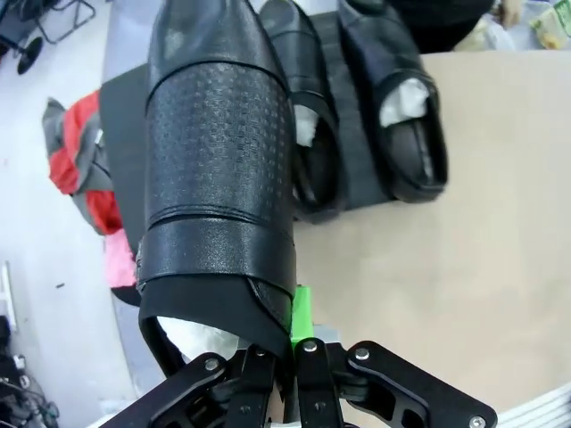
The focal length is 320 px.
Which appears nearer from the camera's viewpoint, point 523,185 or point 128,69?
point 523,185

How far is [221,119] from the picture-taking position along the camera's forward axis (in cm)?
12.2

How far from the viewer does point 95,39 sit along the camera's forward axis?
1.73 m

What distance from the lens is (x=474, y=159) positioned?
16.66 inches

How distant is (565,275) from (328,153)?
0.44 m

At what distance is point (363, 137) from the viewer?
14.83 inches

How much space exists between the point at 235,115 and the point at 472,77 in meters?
0.48

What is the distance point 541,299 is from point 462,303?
0.15 metres

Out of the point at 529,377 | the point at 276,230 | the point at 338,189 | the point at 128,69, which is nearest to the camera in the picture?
the point at 276,230

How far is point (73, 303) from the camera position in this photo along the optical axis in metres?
1.57

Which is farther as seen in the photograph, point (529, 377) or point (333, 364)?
point (529, 377)

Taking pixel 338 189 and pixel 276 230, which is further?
pixel 338 189

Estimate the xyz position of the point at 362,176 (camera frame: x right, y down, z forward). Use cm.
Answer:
(9.1, -5.3, 38.2)

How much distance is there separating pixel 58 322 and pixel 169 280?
2.13 meters

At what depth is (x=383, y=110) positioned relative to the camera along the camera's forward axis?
1.031ft

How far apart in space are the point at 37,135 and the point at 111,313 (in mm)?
1406

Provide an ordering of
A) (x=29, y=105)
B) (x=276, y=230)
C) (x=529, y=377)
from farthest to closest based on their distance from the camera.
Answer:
(x=29, y=105) > (x=529, y=377) > (x=276, y=230)

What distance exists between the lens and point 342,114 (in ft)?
1.24

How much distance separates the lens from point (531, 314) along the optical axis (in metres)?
0.39

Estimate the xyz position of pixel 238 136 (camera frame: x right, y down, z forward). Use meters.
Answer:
(-0.019, -0.032, 0.123)

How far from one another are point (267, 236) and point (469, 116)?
455 mm

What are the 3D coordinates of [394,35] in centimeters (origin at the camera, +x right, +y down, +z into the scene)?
(11.6, -20.0, 29.8)

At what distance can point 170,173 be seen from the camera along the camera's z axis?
0.388ft
